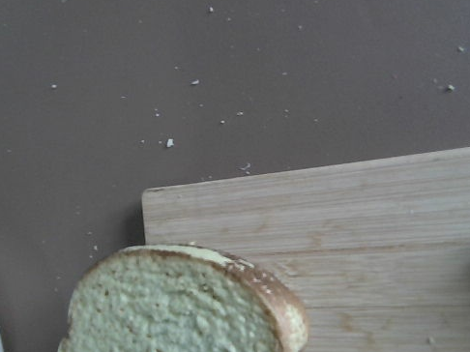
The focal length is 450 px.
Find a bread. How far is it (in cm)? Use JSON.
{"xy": [188, 335], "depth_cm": 15.0}
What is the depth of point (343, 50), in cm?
22.4
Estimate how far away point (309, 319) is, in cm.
20.5
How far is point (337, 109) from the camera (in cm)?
22.4
